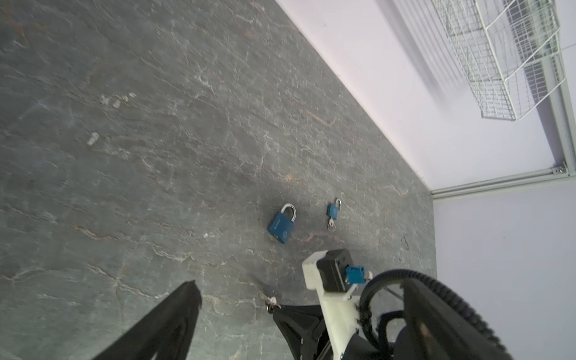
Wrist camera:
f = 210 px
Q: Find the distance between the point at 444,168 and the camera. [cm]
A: 79.5cm
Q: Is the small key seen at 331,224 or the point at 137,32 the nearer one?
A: The point at 137,32
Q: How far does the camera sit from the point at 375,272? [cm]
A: 50.7cm
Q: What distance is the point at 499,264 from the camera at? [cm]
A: 64.7cm
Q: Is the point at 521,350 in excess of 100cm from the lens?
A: No
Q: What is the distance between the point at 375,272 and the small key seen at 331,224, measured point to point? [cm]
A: 18.2cm
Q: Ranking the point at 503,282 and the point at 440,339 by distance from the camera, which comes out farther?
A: The point at 503,282
